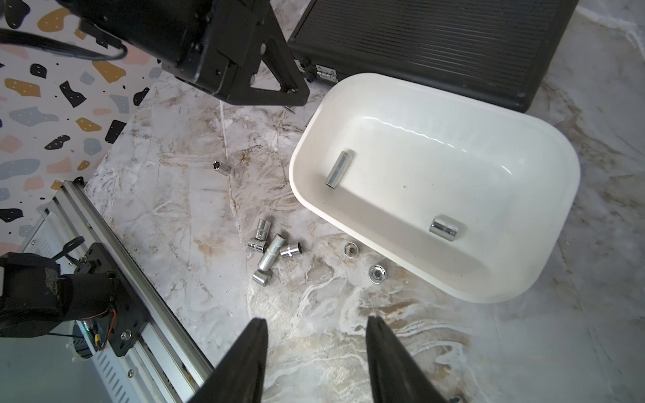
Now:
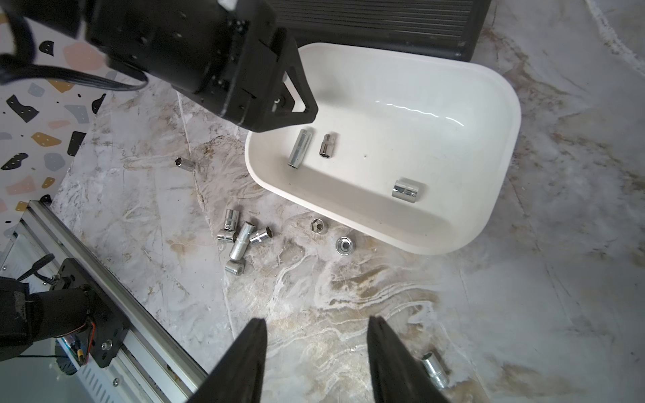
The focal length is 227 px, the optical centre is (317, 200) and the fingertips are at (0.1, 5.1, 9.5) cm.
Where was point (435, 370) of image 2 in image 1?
out of view
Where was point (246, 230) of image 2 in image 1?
[277, 242]
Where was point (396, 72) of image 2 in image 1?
[448, 112]
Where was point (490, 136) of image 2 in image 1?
[541, 188]
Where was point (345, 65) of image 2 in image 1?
[396, 98]
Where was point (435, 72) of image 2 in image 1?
[489, 118]
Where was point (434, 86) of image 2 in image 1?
[485, 131]
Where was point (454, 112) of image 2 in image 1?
[502, 158]
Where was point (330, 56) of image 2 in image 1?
[382, 88]
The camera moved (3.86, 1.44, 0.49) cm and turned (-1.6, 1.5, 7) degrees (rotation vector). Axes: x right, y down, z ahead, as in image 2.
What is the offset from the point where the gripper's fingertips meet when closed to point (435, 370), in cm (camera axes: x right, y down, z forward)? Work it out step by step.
In image 1: out of view, so can't triangulate
Depth by eye: about 21.6 cm
Right of the camera: about 11.3 cm
Down from the camera: about 15.2 cm
From the fingertips = (right, down, depth) - fingertips = (11.3, 15.2, 21.6) - (0.1, 5.1, 9.5) = (11.2, 10.1, 12.1) cm
Between the fingers? no
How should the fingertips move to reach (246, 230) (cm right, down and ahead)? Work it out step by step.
In image 1: (277, 242)
Lens distortion: small
Corrected for the turn = (277, 242) rotated by (1.6, -1.5, -7) degrees = (276, 241)
Shift in x = 276 - 246 = 30 px
Pixels from centre = 276 - 317 = -41 px
Depth = (focal length * move right - pixels from centre * move ahead) / shift = (227 * 3.86 - (-41) * 0.49) / 30 = (876.22 - (-20.09)) / 30 = 896.31 / 30 = 29.9 cm
Right of the camera: about -9.4 cm
Down from the camera: about 3.7 cm
From the fingertips = (right, down, depth) - fingertips = (-9.4, 3.7, 29.9) - (0.1, 5.1, 9.5) = (-9.5, -1.4, 20.4) cm
Between the fingers? no
